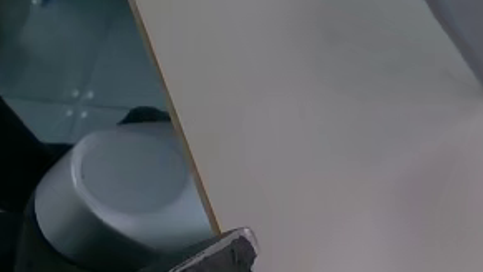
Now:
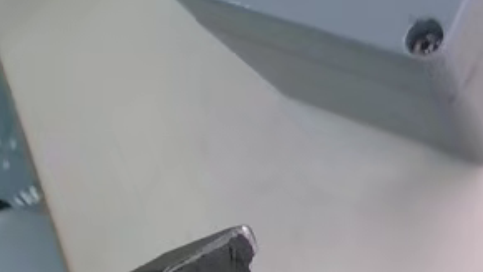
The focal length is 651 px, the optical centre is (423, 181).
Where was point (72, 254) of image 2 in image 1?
[205, 127]
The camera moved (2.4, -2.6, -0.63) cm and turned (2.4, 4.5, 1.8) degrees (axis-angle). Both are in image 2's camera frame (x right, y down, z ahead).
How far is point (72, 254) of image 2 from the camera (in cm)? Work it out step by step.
Same point in image 1: (205, 127)
Lens distortion: small
Corrected for the turn = (205, 127) rotated by (-2.4, -4.5, -1.8) degrees = (146, 161)
Parallax in y = 161 - 254 = -93 px
Pixels from centre = 161 - 181 = -20 px
Depth = (focal length * move down - pixels from centre * move ahead) / parallax = (651 * (-2.6) - (-20) * (-0.63)) / (-93) = (-1692.6 - 12.6) / (-93) = -1705.2 / (-93) = 18.3 cm
